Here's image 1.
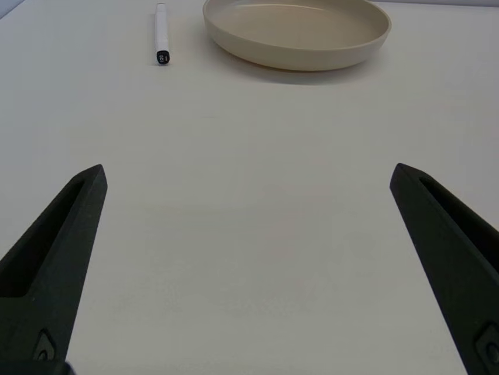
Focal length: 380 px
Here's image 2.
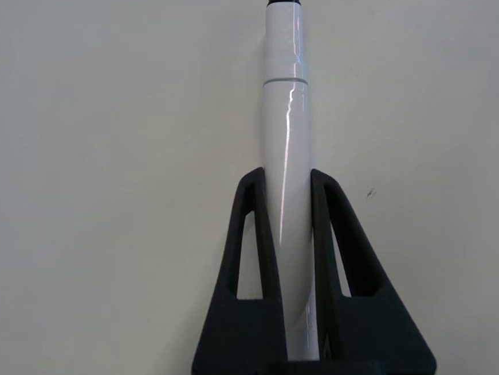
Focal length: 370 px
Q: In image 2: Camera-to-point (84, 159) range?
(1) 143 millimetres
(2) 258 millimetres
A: (1) 143 millimetres
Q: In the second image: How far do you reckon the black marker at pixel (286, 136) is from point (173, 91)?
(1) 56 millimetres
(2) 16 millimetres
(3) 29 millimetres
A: (1) 56 millimetres
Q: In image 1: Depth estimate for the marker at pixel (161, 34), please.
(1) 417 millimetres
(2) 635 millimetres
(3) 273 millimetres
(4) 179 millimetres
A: (1) 417 millimetres
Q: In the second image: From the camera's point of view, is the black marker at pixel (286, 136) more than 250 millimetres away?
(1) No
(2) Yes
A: (1) No
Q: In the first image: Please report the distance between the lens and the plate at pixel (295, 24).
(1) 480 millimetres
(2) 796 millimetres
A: (1) 480 millimetres
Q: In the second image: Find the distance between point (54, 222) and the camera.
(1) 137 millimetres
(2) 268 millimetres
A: (1) 137 millimetres
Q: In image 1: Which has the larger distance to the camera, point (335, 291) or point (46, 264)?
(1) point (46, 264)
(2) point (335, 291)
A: (2) point (335, 291)
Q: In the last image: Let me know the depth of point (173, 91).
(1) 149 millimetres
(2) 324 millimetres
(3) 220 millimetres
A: (1) 149 millimetres
